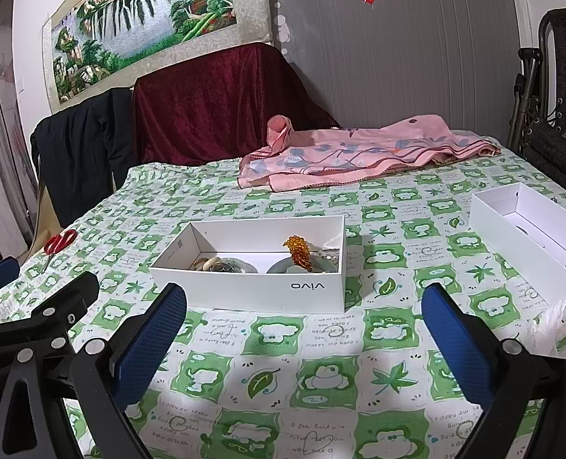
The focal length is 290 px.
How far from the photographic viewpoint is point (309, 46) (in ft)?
2.360

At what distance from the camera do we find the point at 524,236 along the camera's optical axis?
0.642 feet

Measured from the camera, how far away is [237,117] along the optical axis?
0.657 m

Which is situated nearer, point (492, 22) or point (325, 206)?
point (325, 206)

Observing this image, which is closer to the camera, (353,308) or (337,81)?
(353,308)

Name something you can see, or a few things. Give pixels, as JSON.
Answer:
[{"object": "open white box", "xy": [540, 246]}, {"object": "amber bead string", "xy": [299, 251]}]

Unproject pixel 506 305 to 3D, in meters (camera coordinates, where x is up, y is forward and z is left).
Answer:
(-0.070, 0.186, -0.189)

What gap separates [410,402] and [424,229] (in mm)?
218

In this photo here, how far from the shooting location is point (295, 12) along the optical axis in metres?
0.671

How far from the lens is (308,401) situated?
0.554 feet

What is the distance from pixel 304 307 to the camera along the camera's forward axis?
0.241 metres

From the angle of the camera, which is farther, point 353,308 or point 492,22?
point 492,22

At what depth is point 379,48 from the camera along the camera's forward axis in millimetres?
672

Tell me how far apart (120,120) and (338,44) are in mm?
768

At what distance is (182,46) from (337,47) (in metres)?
0.496

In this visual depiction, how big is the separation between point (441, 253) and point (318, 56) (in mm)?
708

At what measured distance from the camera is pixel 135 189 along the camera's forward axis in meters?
0.669

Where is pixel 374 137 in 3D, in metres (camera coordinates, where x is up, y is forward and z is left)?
(0.246, 0.716, -0.246)
